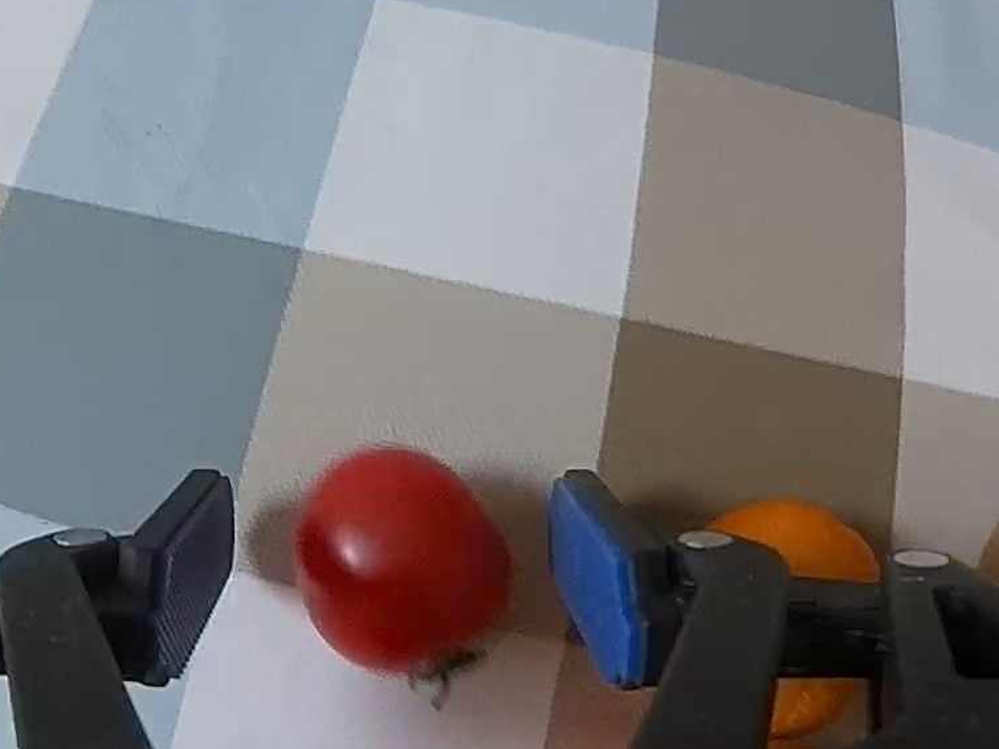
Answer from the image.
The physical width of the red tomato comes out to 3 centimetres.
